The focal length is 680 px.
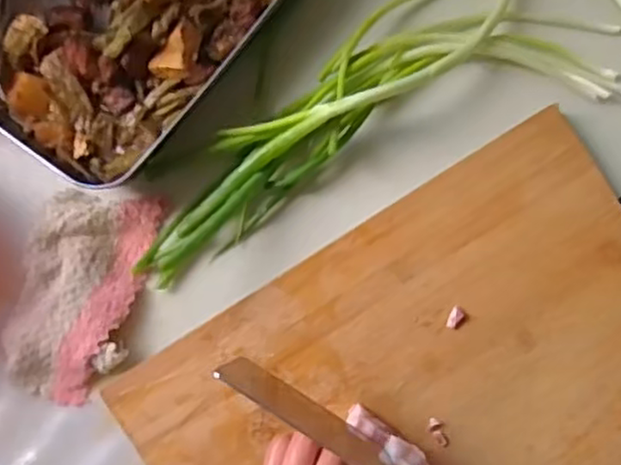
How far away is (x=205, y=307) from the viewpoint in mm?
540

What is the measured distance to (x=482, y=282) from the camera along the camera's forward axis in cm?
49.6

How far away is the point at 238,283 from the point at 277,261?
3.4cm

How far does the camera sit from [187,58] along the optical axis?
20.61 inches

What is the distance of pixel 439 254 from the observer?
0.501m

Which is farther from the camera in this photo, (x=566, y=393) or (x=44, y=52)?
(x=44, y=52)

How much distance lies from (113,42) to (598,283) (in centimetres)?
38.8

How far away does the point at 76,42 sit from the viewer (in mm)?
535

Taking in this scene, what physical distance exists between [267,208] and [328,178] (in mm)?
52

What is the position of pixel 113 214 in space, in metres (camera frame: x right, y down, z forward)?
(-0.139, -0.010, 0.539)

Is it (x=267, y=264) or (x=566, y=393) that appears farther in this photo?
(x=267, y=264)

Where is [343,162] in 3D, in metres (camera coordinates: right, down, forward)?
(0.029, -0.052, 0.538)

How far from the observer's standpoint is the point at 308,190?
0.539 meters

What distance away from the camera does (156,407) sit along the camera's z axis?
0.504 metres

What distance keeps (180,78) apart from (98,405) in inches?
9.78

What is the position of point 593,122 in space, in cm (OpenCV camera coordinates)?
(22.6, -8.9, 52.0)

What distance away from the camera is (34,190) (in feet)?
1.853

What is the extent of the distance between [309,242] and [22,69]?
0.777 feet

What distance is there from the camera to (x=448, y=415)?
485 millimetres

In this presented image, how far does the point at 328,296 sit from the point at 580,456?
225 millimetres
